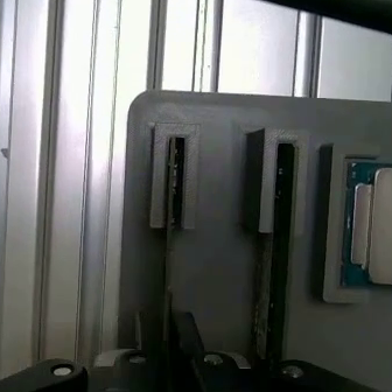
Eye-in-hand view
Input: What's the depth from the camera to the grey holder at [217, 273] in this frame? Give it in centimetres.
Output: 17.8 cm from the camera.
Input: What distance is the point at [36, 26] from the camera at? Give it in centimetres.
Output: 17.3 cm, roughly.
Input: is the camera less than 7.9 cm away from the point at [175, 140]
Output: no
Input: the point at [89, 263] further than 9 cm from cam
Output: yes
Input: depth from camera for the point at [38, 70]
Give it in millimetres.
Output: The depth is 173 mm.
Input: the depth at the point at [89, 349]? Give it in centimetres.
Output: Maybe 18.1 cm.
